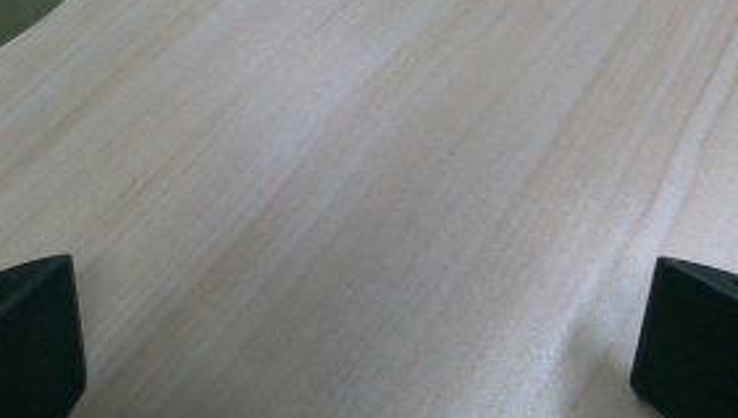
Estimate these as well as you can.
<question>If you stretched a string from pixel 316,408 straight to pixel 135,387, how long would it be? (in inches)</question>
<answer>Roughly 1.2 inches</answer>
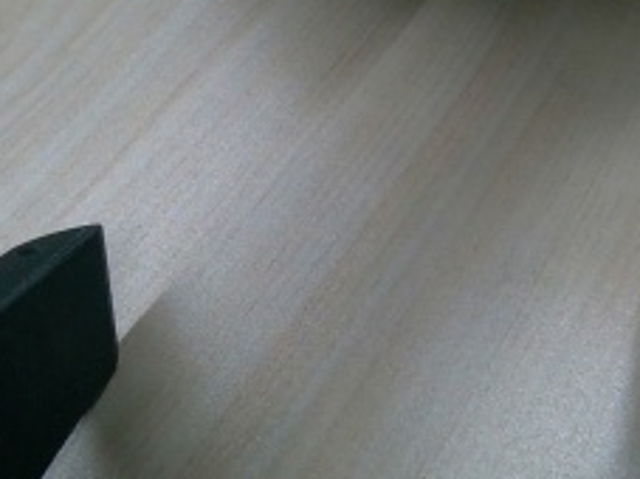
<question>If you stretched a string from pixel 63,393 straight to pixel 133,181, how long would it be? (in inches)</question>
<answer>Roughly 1.9 inches</answer>
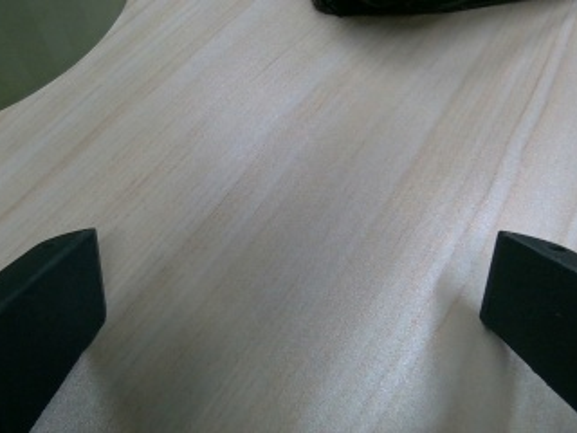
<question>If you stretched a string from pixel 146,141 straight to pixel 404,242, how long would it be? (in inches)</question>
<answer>Roughly 3.2 inches</answer>
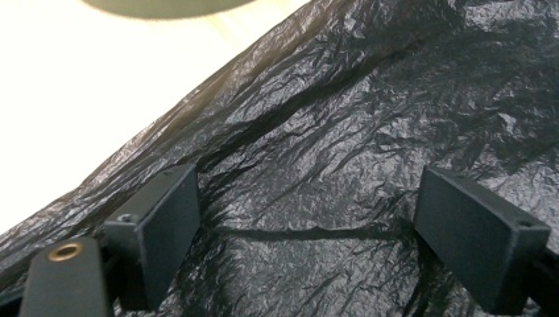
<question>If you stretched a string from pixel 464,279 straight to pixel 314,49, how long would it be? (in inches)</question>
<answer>Roughly 4.7 inches</answer>
